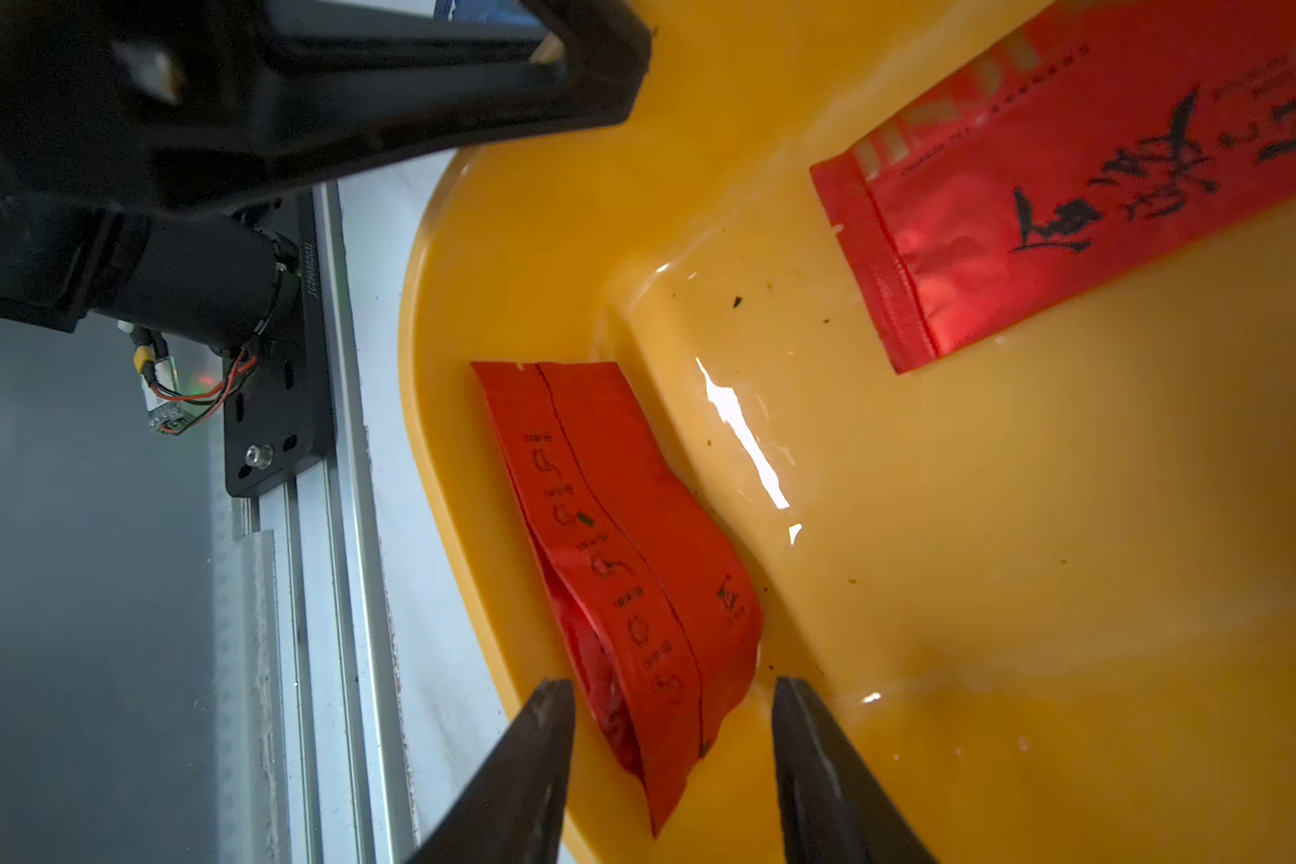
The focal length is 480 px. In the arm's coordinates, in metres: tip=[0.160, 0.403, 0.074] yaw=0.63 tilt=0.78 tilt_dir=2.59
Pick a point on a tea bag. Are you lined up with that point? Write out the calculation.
Tea bag: pixel (635, 569)
Spot straight below the gripper: (712, 682)
Error right in the image ~ -0.016 m
Error up in the image ~ 0.024 m
Image right, in the arm's axes = (cos(yaw), sin(yaw)) = (cos(0.63), sin(0.63)) = (0.808, 0.589)
Image up, in the arm's axes = (-sin(yaw), cos(yaw)) = (-0.589, 0.808)
Move = error right * image right + error up * image up = -0.016 * (0.808, 0.589) + 0.024 * (-0.589, 0.808) = (-0.027, 0.010) m
Target = tip + move = (0.160, 0.403) + (-0.027, 0.010) = (0.133, 0.413) m
Length of the move = sqrt((-0.027)**2 + 0.010**2) = 0.029 m
Lined up (within 0.02 m)? 0.029 >= 0.02, so no
